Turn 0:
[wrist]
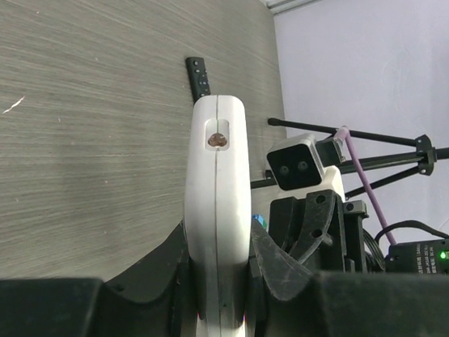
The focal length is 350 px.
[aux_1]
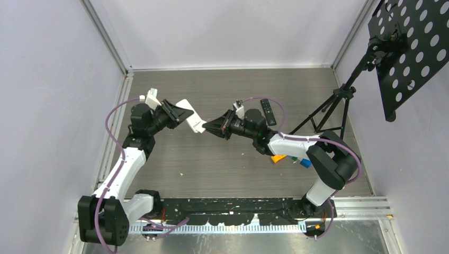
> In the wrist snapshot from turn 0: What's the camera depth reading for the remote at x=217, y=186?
9.0 cm
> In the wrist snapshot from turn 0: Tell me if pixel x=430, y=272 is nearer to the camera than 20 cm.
no
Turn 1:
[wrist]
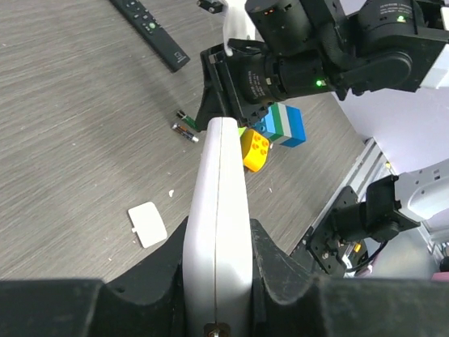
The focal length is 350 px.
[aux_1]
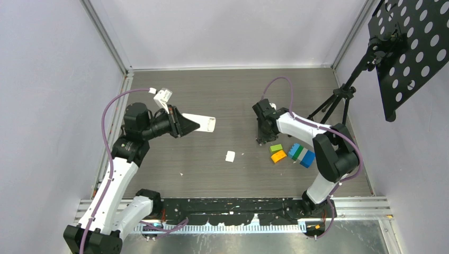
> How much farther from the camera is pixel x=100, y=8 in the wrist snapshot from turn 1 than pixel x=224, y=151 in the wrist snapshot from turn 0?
39.8 cm
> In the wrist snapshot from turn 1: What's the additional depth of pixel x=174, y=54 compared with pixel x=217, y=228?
44.1 cm
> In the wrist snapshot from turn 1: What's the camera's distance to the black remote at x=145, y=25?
51.4 cm
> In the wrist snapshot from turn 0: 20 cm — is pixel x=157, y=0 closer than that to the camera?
no
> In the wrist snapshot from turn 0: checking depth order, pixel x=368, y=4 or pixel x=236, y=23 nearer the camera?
pixel x=236, y=23
